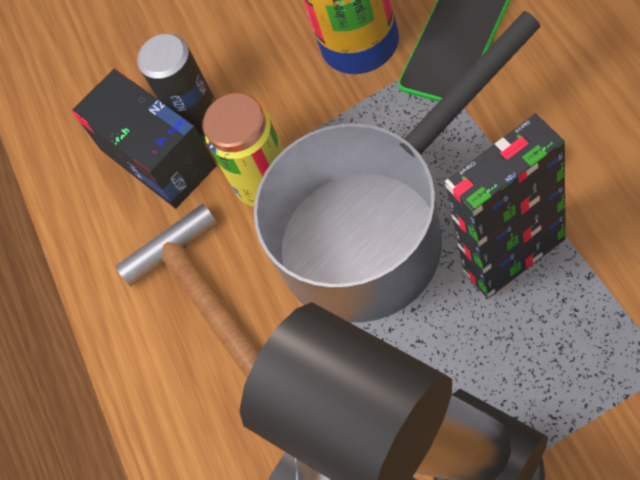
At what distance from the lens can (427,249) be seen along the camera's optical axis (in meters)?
1.02

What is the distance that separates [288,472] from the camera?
0.61m

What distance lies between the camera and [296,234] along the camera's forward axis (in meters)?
1.13

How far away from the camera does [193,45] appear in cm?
126.5

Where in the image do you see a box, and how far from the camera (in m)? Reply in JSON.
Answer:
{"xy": [510, 205], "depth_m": 0.933}

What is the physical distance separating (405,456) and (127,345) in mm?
627

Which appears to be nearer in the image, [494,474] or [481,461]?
[481,461]

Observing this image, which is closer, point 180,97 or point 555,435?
point 555,435

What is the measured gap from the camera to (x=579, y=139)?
1116 millimetres

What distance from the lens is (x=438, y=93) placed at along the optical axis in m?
1.16

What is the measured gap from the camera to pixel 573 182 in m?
1.10

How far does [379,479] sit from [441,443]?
135 mm

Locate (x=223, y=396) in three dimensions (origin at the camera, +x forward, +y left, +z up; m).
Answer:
(1.073, 0.093, -0.151)

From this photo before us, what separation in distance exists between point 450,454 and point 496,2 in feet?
2.16

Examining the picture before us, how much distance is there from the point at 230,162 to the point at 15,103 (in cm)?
35.0

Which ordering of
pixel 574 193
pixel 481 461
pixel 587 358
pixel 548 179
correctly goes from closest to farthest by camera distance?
pixel 481 461 < pixel 548 179 < pixel 587 358 < pixel 574 193

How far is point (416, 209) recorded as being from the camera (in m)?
1.11

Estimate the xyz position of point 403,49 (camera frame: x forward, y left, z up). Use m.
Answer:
(1.205, -0.090, 0.206)
